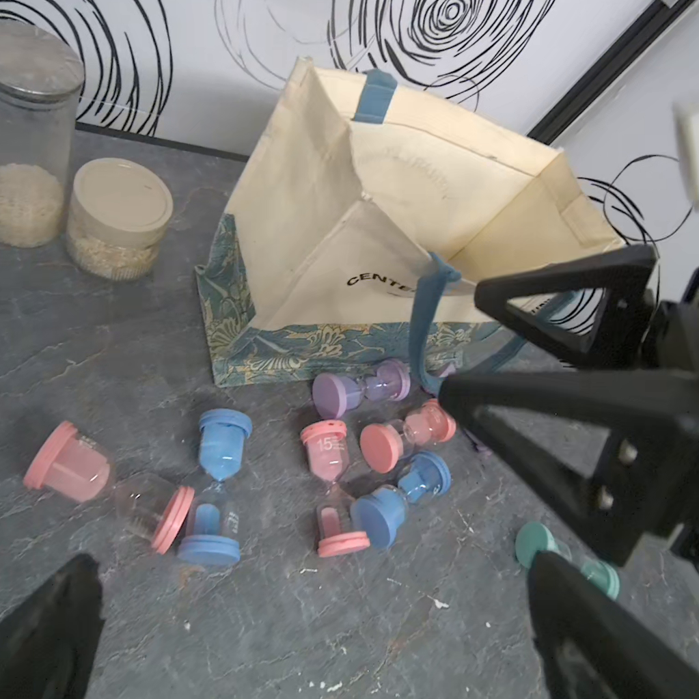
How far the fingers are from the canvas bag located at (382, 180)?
16.4 inches.
